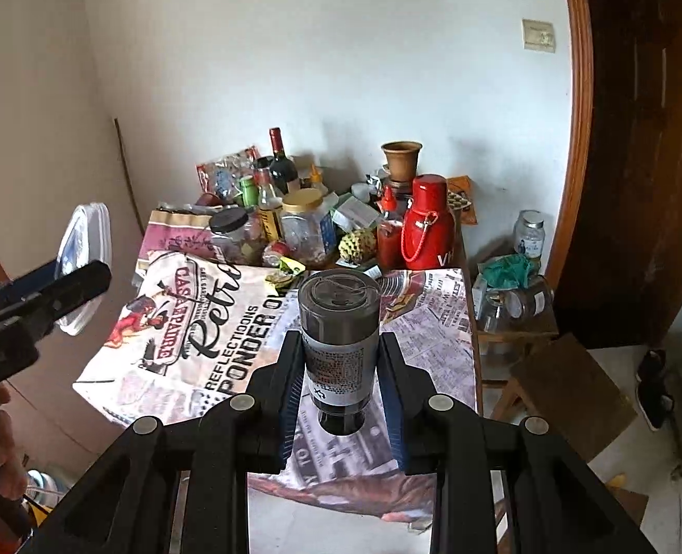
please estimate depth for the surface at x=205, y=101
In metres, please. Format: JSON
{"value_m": 0.799}

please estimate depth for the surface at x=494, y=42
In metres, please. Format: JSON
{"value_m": 0.555}

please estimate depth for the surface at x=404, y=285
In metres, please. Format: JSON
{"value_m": 0.616}

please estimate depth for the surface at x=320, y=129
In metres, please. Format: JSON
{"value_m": 0.807}

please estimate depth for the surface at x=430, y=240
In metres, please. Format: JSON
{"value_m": 0.553}

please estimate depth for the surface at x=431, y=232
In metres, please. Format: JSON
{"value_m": 0.544}

